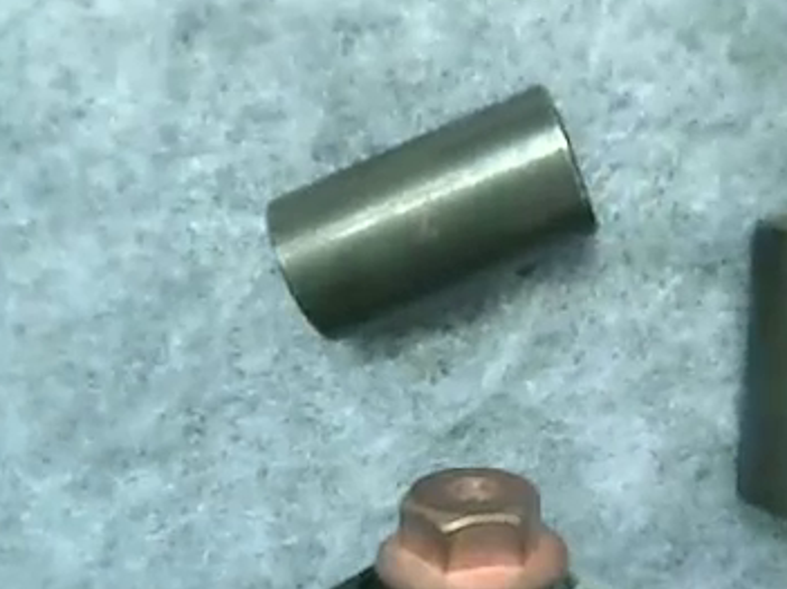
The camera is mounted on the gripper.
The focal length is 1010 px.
* **the lone sleeve at x=431, y=209 size along longest axis:** 34 millimeters
* **width of the lone sleeve at x=431, y=209:** 16 millimeters
* **depth reading for the lone sleeve at x=431, y=209:** 110 millimeters
* **line length the bolt at x=469, y=549 to the lone sleeve at x=431, y=209:** 37 millimeters
